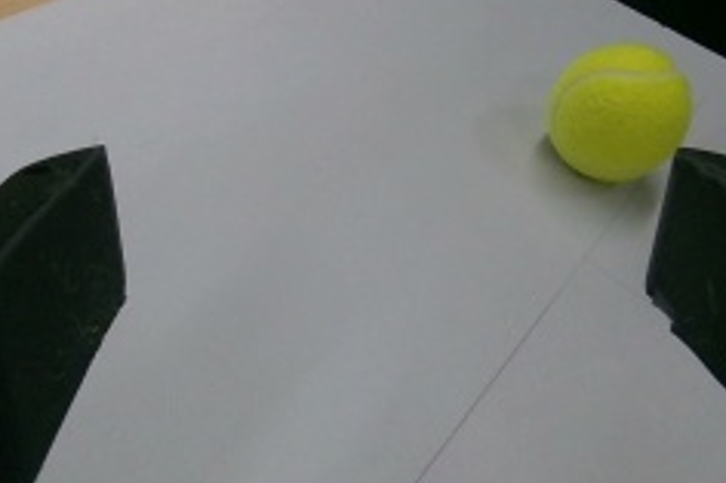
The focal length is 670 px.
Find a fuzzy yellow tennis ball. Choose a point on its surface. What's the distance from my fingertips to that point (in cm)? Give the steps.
Where the fingertips would meet: at (373, 214), depth ≈ 10.8 cm
Fuzzy yellow tennis ball: at (622, 96), depth ≈ 30.4 cm
Forward = object depth - fingertip depth = 30.4 - 10.8 = 19.6 cm
Right of the fingertips ≈ 12.3 cm
Down from the fingertips ≈ -6.2 cm
Distance = √(forward² + right² + down²) = √(19.6² + 12.3² + (-6.2)²) = 24.0 cm
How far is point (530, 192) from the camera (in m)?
0.335
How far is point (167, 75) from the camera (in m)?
0.338
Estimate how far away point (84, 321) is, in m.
0.090
